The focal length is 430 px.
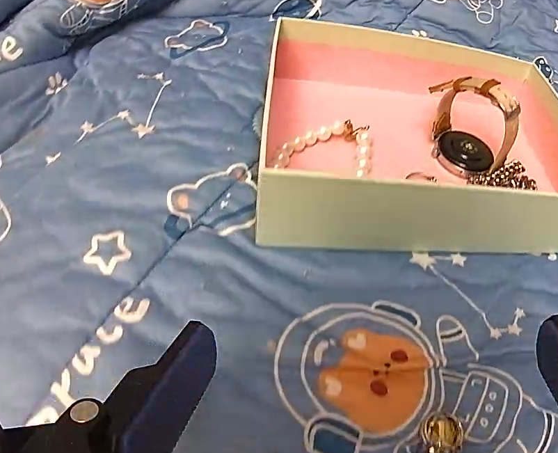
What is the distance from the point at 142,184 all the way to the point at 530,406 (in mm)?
214

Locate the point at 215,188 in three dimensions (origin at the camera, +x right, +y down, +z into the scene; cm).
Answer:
(-3.4, -1.9, 22.2)

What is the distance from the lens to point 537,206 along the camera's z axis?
180 millimetres

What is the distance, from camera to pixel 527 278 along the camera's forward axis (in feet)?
0.648

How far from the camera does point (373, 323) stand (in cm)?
17.7

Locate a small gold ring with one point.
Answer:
(444, 433)

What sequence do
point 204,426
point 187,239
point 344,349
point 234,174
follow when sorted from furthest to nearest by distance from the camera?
point 234,174, point 187,239, point 344,349, point 204,426

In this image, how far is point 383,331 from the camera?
175 millimetres

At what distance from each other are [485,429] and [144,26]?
14.19 inches

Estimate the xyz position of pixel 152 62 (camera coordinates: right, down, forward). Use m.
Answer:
(-0.097, -0.114, 0.285)

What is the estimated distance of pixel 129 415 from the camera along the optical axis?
77 millimetres

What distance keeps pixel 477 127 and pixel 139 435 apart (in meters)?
0.295

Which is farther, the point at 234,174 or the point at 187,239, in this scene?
the point at 234,174

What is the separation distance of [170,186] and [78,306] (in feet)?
0.263

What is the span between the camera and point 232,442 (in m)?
0.139

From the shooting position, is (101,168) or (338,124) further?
(338,124)

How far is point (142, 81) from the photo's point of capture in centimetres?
26.8

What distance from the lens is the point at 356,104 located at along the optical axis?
28.5 cm
